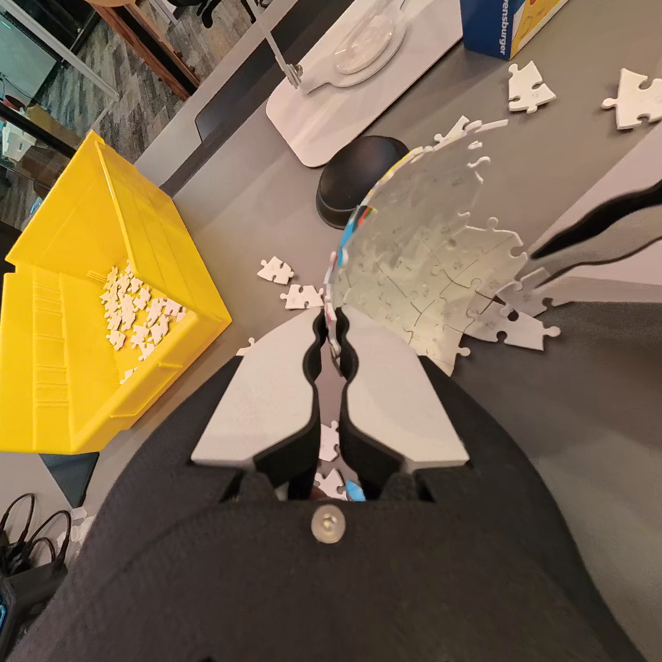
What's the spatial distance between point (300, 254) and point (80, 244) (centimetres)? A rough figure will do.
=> Approximately 35 centimetres.
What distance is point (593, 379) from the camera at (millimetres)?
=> Somewhere near 145 millimetres.
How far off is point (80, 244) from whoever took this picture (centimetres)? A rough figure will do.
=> Roughly 39 centimetres from the viewpoint.
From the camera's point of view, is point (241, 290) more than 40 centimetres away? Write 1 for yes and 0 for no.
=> 0
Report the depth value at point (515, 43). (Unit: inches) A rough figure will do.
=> Roughly 8 inches.
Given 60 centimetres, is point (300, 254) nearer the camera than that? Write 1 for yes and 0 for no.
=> 1
